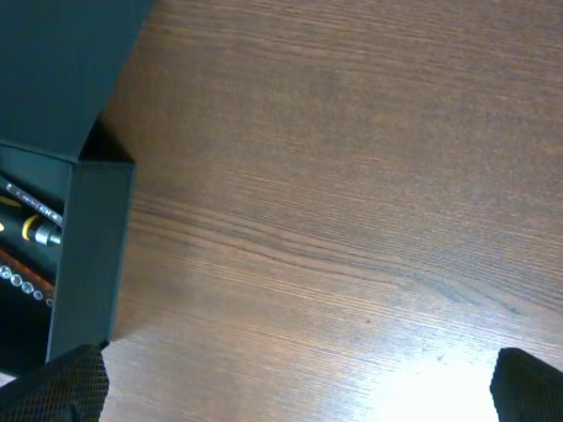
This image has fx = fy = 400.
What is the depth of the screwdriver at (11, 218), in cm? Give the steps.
True size: about 3.0 cm
Edges: (7, 234), (17, 203)
Size in the image = sqrt((17 - 7)^2 + (234 - 203)^2) = 33 px
Depth = focal length * true size / size in the image = 400 * 3.0 / 33 = 36.4 cm
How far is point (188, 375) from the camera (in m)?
0.387
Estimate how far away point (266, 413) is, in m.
0.383
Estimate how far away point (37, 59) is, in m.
0.305
